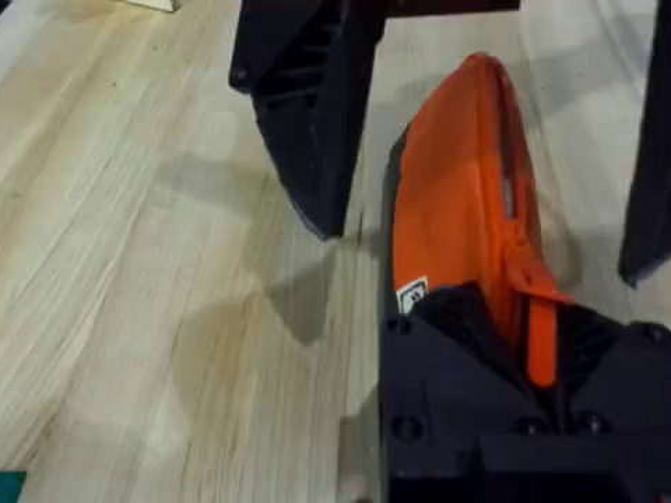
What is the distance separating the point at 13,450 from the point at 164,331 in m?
0.081

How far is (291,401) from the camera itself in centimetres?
25.3

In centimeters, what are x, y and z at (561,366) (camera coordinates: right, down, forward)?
(6.8, 3.5, 14.9)

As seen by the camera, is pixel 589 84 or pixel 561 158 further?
pixel 589 84

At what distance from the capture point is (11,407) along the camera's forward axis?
0.824 ft

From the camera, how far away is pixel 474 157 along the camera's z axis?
202mm

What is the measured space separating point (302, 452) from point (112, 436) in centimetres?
8.8

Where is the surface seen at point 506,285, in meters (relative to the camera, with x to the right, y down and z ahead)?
(0.061, 0.012, 0.177)

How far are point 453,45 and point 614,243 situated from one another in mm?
232

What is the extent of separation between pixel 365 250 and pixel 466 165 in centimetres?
11.6

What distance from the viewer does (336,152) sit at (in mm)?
181

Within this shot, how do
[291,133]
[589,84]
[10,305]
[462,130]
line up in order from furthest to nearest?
[589,84]
[10,305]
[462,130]
[291,133]

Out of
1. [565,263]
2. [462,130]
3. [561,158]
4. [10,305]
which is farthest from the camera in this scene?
[561,158]

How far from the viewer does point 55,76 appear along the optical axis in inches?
15.93

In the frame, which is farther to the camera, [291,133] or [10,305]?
[10,305]

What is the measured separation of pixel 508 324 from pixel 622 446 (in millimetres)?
76

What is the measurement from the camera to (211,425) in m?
0.246

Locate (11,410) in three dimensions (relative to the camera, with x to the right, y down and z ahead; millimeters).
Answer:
(-152, 75, 250)

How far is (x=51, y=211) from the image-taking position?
0.323 metres

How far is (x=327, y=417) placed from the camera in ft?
0.816

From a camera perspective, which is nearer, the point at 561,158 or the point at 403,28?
the point at 561,158

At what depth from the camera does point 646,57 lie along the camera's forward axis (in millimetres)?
444

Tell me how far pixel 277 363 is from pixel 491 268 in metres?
0.130
